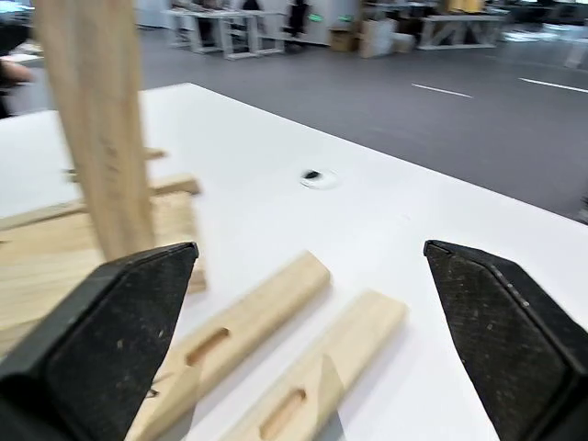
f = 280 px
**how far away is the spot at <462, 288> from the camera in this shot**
That's 7.7 centimetres.

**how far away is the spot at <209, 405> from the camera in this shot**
That's 18.1 centimetres.

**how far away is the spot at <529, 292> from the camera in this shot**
That's 5.6 centimetres.

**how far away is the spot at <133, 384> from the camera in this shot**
That's 6.4 centimetres.

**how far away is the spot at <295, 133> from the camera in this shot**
That's 56.7 centimetres.

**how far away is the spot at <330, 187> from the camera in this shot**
That's 40.2 centimetres.

